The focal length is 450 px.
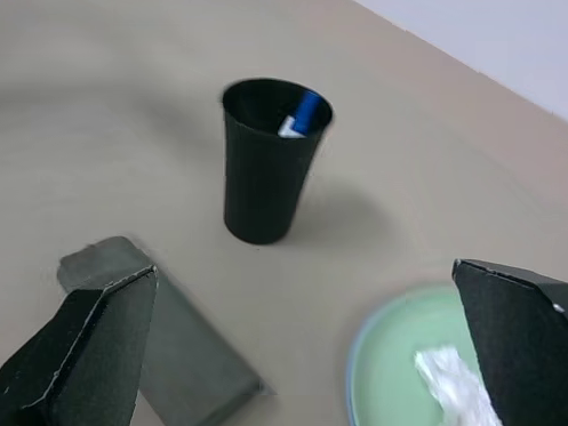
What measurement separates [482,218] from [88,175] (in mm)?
385

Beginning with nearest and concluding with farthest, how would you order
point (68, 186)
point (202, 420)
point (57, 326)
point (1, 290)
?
point (57, 326)
point (202, 420)
point (1, 290)
point (68, 186)

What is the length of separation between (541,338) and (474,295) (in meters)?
0.022

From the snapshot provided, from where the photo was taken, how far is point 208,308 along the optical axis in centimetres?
31.1

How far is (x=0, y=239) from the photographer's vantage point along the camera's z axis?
0.330 metres

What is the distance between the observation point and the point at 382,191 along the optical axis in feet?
1.523

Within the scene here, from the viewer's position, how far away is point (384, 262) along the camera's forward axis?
38.3 cm

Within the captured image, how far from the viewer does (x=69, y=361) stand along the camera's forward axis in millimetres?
62

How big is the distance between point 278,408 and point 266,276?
0.106 metres

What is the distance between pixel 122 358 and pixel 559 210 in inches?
21.09

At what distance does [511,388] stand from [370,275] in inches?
11.28

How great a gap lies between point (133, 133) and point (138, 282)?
0.401m

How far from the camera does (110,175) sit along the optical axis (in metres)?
0.403

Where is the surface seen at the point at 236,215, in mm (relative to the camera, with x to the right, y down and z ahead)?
(-39, 2, 356)

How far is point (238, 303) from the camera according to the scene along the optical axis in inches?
12.63

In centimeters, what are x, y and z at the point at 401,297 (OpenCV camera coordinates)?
(9.1, 6.6, 35.2)

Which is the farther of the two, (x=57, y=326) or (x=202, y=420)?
(x=202, y=420)

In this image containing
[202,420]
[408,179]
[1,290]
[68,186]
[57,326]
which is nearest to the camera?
[57,326]

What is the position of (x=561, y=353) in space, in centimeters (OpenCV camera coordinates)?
(4.3, 2.2, 7.2)

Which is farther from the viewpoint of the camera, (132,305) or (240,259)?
(240,259)

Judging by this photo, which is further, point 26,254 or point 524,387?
point 26,254

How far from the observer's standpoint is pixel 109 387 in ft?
0.238

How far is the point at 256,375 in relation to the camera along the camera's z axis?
0.259 m
